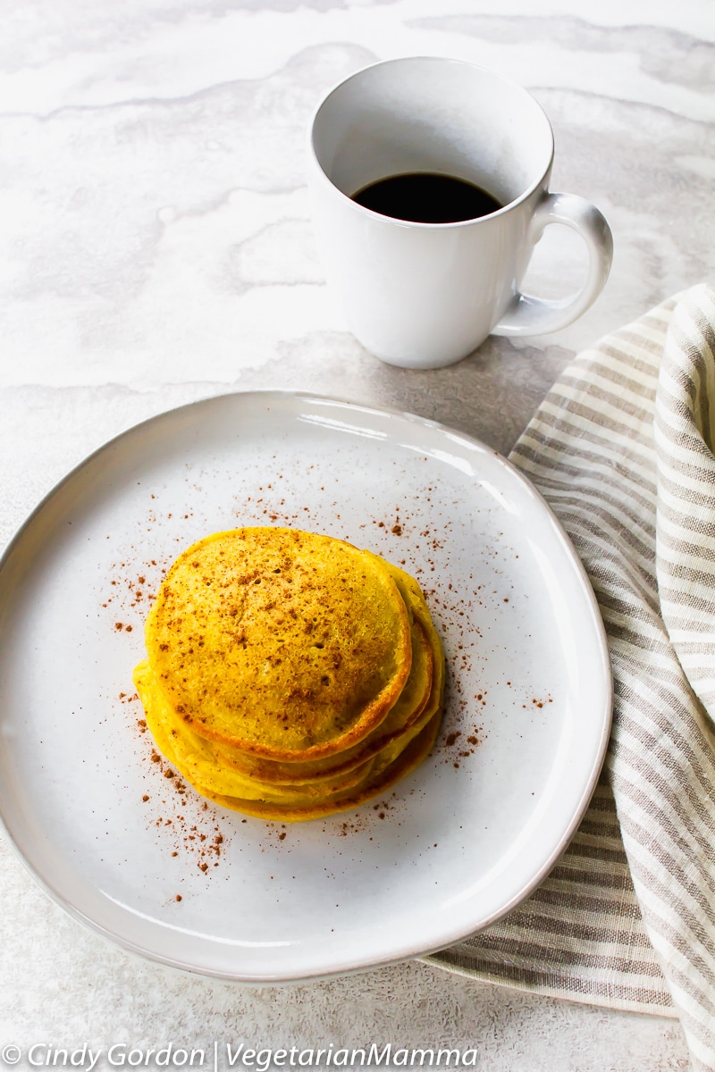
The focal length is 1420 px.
The width across the mug handle works out to 0.03 meters.
A grasp on the pancake at (x=290, y=674) requires a jaw opening of about 0.11 meters.
For the white coffee mug, the width is 0.10 meters.
Tip to tip, the mug rim at (x=417, y=221) measures about 0.09 meters.
The z-distance from the camera to the pancake at (x=290, y=674) is 0.48 meters.
